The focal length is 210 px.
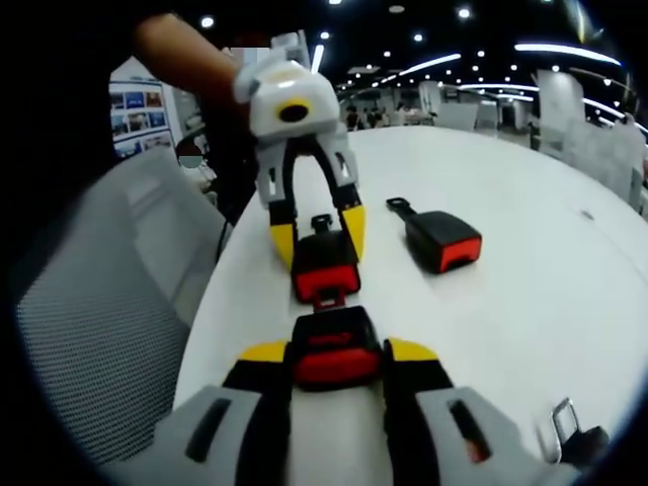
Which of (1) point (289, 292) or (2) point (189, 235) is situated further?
(2) point (189, 235)

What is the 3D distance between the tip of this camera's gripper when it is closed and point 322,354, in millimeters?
26

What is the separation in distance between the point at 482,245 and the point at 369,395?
17.6 cm

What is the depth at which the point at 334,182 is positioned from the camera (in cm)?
18.9

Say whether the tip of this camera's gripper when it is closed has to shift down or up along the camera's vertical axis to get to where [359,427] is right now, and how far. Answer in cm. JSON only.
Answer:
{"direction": "down", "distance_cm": 3.1}

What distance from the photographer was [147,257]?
158mm

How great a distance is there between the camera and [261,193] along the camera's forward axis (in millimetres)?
188

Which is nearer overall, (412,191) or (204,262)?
(204,262)

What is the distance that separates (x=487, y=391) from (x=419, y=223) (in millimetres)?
149

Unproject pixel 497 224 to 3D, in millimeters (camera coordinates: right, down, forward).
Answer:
(202, -29, 199)

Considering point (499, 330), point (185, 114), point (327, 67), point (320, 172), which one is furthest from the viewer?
point (327, 67)

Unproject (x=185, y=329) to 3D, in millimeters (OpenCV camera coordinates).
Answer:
(-145, 82, 166)

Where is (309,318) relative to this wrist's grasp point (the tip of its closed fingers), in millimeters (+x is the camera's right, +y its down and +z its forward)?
(-17, -18, 2)

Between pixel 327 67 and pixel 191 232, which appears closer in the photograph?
pixel 191 232

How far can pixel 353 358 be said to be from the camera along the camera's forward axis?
0.099m

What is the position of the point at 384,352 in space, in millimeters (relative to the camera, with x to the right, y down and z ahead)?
(30, 58, 105)

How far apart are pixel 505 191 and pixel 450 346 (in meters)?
0.321

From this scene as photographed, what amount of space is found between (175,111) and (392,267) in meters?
2.569

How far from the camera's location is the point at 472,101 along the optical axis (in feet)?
11.886

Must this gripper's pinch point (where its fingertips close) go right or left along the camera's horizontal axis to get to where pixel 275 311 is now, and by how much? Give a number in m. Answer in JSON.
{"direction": "left", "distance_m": 0.048}

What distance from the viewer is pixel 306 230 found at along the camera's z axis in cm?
26.2

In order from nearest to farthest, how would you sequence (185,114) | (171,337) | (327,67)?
(171,337)
(185,114)
(327,67)

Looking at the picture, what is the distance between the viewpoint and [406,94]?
432.1cm

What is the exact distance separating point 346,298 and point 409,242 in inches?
3.58

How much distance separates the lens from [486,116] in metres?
3.594

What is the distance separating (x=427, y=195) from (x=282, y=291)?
0.245m

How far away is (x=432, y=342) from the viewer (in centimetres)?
11.4
